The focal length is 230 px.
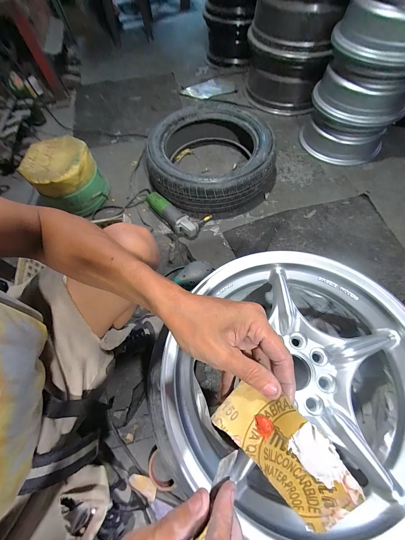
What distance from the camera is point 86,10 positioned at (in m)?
1.74

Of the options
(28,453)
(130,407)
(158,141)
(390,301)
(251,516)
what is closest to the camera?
(28,453)

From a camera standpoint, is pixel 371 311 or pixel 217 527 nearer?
pixel 217 527

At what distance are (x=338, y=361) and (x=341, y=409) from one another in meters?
0.07

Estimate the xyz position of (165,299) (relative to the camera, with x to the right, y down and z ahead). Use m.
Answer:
(-0.036, 0.028, 0.220)

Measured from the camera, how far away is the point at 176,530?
17.0cm

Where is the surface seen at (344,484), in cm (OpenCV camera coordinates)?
(10.5, 15.8, 16.9)

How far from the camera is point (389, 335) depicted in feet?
1.22

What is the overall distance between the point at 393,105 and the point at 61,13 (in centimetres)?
220.2

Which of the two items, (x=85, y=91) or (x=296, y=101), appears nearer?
(x=296, y=101)

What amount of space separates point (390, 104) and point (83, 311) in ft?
3.72

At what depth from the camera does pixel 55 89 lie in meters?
1.39

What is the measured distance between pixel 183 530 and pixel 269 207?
2.982ft

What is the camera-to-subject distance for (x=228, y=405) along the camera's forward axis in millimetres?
217

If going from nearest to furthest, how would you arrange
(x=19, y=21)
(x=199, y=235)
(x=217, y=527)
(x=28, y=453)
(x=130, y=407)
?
1. (x=217, y=527)
2. (x=28, y=453)
3. (x=130, y=407)
4. (x=199, y=235)
5. (x=19, y=21)

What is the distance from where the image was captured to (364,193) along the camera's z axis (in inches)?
36.14

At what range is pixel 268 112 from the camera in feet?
3.79

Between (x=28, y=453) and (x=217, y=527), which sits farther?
(x=28, y=453)

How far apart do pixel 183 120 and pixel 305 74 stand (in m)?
0.56

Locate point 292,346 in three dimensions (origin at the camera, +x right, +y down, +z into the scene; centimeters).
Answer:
(15.0, 12.8, 38.0)

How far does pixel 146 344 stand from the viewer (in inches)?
26.03

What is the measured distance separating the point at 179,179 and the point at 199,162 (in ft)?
1.16

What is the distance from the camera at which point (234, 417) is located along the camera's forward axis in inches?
8.45
